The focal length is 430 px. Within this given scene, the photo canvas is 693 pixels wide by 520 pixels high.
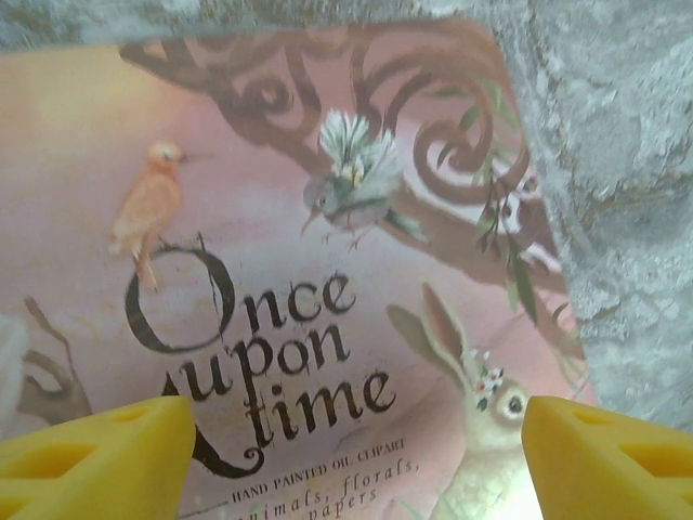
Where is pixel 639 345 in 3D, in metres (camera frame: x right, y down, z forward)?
(0.166, 0.048, 0.236)

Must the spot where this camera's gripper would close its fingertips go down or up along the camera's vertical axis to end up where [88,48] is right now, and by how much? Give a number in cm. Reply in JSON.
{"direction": "up", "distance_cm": 13.0}

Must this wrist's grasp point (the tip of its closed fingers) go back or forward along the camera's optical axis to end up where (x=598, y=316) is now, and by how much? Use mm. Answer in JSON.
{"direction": "forward", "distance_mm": 140}

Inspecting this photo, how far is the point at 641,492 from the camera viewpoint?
5.7cm

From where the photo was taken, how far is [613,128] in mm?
249

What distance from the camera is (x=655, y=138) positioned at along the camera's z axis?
0.25 m

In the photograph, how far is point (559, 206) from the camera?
236mm

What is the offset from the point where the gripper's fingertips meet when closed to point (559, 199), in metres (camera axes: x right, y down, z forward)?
(0.118, -0.068, 0.143)

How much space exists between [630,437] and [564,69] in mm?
241

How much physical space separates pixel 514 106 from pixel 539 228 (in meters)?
0.07

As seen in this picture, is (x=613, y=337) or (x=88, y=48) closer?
(x=88, y=48)

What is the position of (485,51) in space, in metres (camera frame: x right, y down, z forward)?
(0.079, -0.117, 0.237)

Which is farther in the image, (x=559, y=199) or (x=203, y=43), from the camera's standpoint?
(x=559, y=199)

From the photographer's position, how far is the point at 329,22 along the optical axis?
218mm

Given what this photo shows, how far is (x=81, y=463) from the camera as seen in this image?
68 millimetres

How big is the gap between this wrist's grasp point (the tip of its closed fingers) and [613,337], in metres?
0.20

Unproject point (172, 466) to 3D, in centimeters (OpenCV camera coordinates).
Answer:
(-3.6, 4.3, 8.8)

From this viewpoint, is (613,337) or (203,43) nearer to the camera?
(203,43)

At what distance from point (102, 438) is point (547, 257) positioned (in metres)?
0.22

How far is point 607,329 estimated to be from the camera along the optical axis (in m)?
0.23

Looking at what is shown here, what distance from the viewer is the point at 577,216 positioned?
0.24 m

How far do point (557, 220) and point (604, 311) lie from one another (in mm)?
57

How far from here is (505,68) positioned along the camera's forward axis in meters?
0.24

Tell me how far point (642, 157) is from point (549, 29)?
94 millimetres

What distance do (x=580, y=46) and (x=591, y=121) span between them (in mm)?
47
